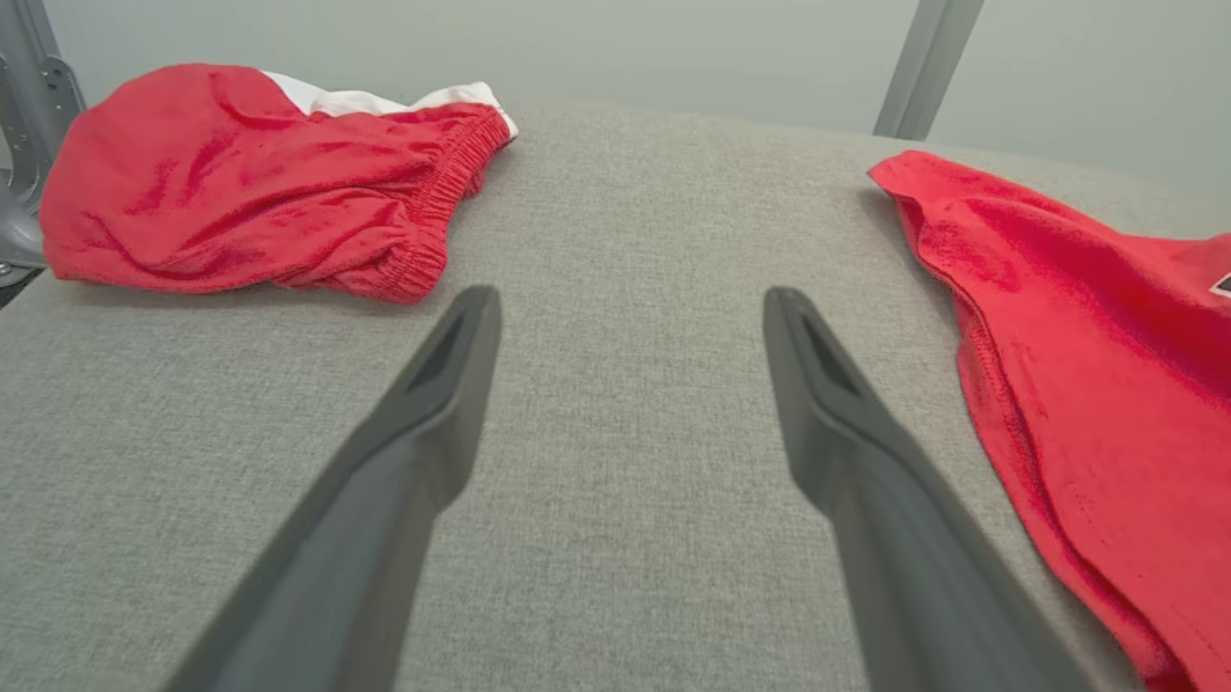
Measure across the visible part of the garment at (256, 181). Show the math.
True span ≈ 18.0 cm
Opposite edges: (53, 168), (463, 196)
Span in the image = √((463 - 53)² + (196 - 168)²) = 411 px
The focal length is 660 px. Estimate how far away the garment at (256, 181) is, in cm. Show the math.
Depth = focal length × true span / span in the image = 660 × 18.0 / 411 = 28.9 cm
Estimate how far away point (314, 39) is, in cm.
74.0
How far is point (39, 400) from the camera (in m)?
0.231
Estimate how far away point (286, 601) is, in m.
0.061
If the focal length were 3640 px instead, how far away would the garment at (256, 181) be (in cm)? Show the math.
Depth = focal length × true span / span in the image = 3640 × 18.0 / 411 = 159.4 cm
